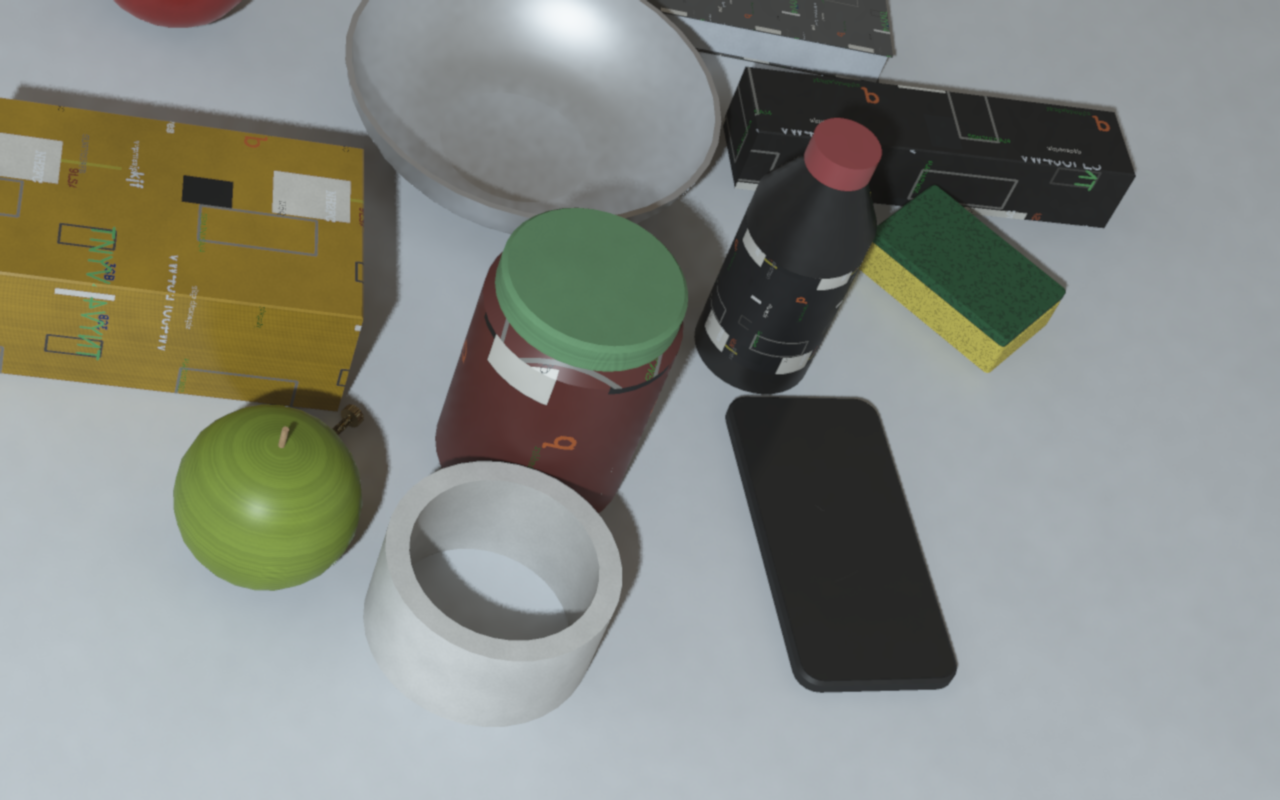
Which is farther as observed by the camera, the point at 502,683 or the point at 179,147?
the point at 179,147

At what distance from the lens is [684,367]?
3.550ft

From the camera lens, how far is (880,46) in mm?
1230

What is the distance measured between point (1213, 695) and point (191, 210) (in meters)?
0.487

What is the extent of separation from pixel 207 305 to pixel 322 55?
0.233 metres

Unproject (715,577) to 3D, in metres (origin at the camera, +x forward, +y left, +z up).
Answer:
(1.011, -0.032, -0.075)

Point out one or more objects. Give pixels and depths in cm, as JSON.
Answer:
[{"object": "jar", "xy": [566, 351], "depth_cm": 91.3}, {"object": "phone", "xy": [838, 546], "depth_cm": 102.9}]

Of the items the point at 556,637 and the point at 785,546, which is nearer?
the point at 556,637

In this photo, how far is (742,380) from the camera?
1.078 meters

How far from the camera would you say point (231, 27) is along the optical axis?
1142mm

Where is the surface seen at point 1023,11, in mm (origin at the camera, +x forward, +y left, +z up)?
(1318, -213, 215)

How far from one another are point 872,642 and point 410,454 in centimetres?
21.1

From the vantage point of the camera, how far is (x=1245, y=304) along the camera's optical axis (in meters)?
1.214

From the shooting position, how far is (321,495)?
35.68 inches

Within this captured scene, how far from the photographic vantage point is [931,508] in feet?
3.506

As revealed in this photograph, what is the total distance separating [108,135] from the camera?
3.250 feet

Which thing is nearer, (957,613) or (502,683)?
(502,683)

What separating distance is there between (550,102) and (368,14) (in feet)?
0.341
